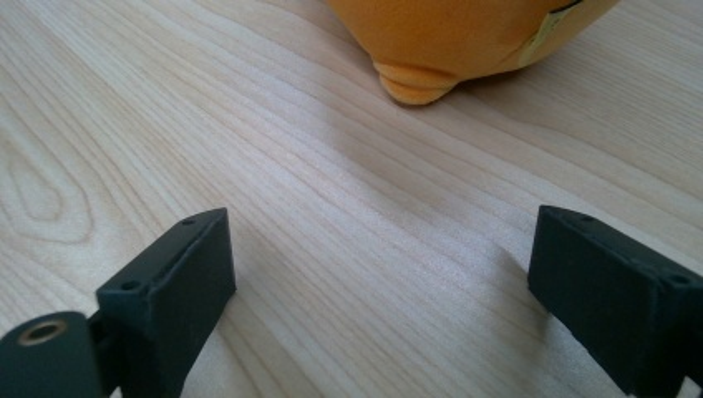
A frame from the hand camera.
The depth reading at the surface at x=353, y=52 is 14.7 cm.
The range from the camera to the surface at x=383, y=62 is 11.9 cm.
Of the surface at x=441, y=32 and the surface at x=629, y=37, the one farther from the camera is the surface at x=629, y=37.
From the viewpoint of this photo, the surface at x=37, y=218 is 11.0 cm away.
